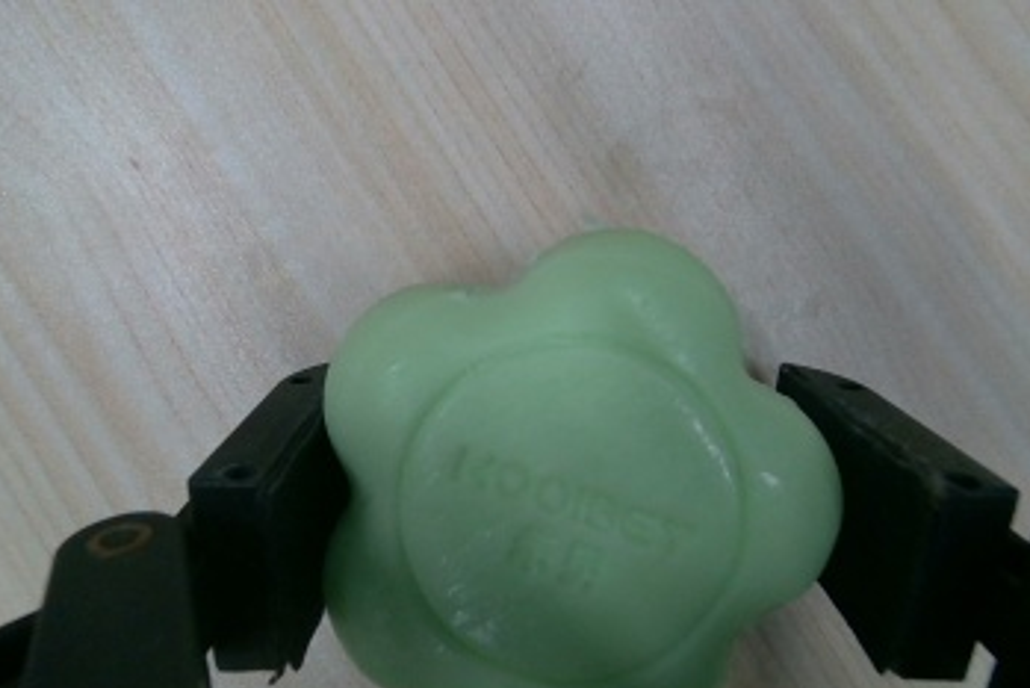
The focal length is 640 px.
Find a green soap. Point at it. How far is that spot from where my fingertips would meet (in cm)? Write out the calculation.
Where the fingertips would meet: pixel (551, 391), depth ≈ 11.2 cm
Green soap: pixel (594, 509), depth ≈ 6.5 cm
Forward = object depth − fingertip depth = 6.5 − 11.2 = -4.7 cm
Right of the fingertips ≈ 0.1 cm
Down from the fingertips ≈ 0.9 cm
Total distance = √(forward² + right² + down²) = √((-4.7)² + 0.1² + 0.9²) = 4.8 cm
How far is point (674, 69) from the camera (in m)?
0.103
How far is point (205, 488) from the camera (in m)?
0.065
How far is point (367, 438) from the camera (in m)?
0.070
